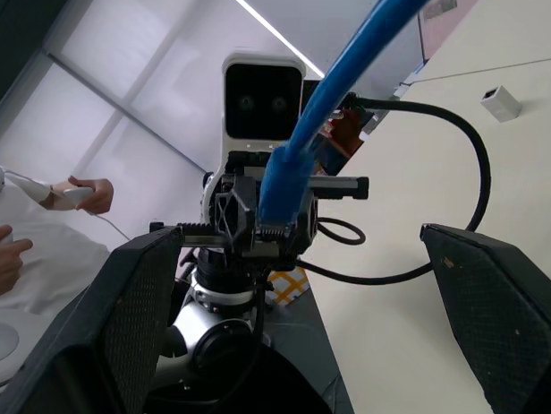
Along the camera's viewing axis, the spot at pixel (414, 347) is 296 mm out.
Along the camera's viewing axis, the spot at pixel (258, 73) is 189 mm out.
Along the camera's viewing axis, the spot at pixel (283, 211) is 100 mm out.
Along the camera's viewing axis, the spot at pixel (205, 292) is 299 mm out.
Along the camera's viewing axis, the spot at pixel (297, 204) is 97 mm out.
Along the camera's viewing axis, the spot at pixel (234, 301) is 299 mm out.
